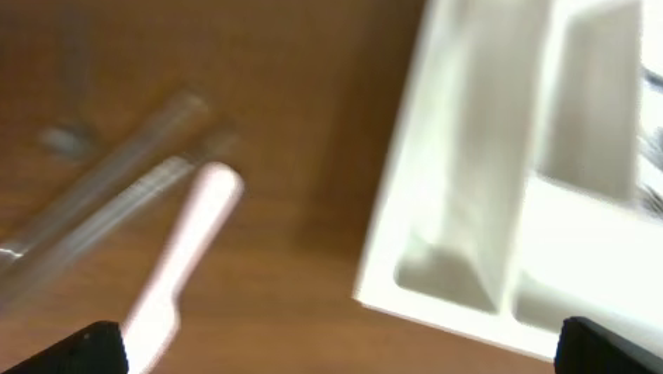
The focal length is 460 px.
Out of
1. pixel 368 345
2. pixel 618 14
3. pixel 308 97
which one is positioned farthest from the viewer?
pixel 618 14

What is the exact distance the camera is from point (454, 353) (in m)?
0.32

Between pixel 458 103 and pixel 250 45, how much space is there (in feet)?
0.59

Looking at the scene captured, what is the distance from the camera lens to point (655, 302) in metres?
0.35

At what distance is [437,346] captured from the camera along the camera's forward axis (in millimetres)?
319

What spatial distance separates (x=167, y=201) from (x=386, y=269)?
16.2 centimetres

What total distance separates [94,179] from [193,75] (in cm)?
10.6

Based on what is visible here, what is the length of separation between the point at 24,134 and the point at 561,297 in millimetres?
411

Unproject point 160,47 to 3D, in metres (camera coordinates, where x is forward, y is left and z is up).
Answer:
(0.363, 0.135, 0.111)

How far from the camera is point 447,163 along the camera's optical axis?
36.1cm

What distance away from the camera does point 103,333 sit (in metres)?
0.09

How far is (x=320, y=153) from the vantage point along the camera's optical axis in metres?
0.35

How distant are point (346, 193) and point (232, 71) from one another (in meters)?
0.13

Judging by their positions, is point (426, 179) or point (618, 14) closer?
point (426, 179)

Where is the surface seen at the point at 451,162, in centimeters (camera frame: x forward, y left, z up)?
(36.3, -9.6, 2.0)

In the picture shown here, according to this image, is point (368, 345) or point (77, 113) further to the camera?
point (77, 113)

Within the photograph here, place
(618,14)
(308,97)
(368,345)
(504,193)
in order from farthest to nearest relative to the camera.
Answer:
(618,14)
(308,97)
(504,193)
(368,345)

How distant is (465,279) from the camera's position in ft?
1.10

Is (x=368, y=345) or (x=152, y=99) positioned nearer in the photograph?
(x=368, y=345)

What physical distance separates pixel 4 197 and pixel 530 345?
1.177ft

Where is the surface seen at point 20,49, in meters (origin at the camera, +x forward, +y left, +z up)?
(0.348, 0.235, 0.104)

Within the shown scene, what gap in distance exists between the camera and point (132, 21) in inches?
14.42

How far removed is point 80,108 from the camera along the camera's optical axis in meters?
0.34
